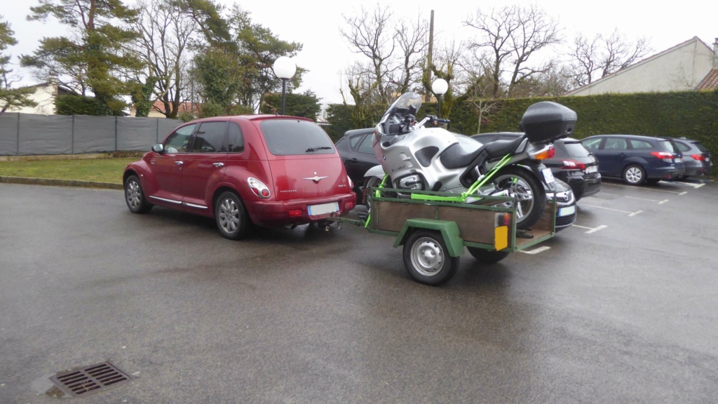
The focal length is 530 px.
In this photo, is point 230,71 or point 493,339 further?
point 230,71

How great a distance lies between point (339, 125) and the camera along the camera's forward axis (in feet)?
107

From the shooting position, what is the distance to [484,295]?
5293 mm

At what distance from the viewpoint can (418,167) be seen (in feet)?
21.9

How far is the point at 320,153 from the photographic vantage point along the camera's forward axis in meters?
7.47

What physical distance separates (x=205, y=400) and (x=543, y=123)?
418 cm

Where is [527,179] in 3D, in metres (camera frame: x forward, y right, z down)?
(5.80, 1.84, -0.24)

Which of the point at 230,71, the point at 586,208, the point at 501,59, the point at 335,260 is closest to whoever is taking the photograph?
the point at 335,260

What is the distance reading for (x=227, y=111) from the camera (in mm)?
23547

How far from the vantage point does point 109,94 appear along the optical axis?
956 inches

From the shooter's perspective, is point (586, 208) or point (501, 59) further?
point (501, 59)

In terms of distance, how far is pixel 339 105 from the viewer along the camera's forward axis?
32.2m

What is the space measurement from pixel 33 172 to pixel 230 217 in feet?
38.2

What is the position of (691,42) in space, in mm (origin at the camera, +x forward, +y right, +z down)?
(28969, 18119, -8705)

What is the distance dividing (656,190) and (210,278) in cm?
1375

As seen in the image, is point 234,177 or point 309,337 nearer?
point 309,337

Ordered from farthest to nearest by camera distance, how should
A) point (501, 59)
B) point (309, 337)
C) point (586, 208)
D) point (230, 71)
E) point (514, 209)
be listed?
point (501, 59)
point (230, 71)
point (586, 208)
point (514, 209)
point (309, 337)

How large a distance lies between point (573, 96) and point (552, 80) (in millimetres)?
23084

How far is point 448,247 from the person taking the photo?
516cm

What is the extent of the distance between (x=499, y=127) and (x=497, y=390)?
21748 mm

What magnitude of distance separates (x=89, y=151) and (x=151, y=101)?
23.3 ft

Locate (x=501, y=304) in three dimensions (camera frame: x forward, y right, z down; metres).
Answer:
(5.06, 1.36, 0.97)

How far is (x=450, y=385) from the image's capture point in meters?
3.40
